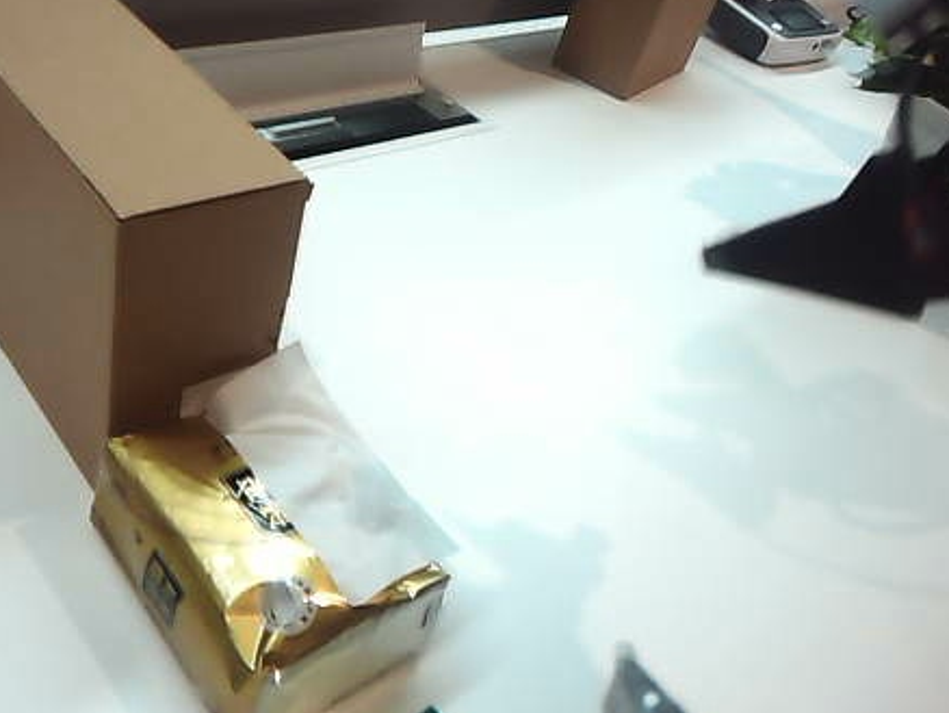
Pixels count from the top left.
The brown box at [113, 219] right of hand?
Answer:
no
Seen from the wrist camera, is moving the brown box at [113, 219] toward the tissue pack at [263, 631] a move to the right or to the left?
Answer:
right
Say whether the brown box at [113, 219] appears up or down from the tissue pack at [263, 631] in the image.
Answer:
up
